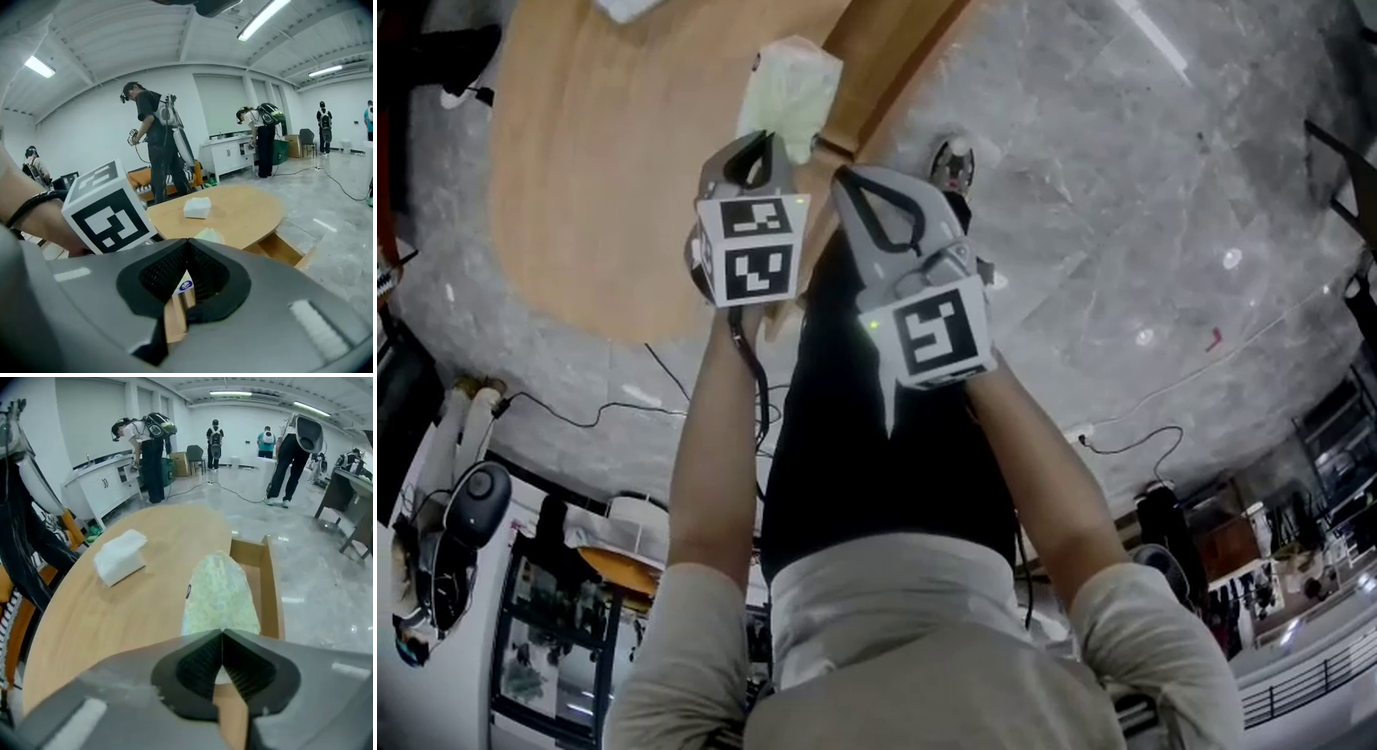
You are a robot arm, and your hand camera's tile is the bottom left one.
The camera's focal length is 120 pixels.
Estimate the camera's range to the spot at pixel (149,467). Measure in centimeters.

141.0

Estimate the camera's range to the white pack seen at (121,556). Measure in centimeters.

24.9

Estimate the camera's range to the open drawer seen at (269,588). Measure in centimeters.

25.4

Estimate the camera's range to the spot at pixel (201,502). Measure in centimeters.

156.9

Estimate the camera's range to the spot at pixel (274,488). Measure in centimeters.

110.8

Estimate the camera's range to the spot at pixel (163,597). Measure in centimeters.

23.5

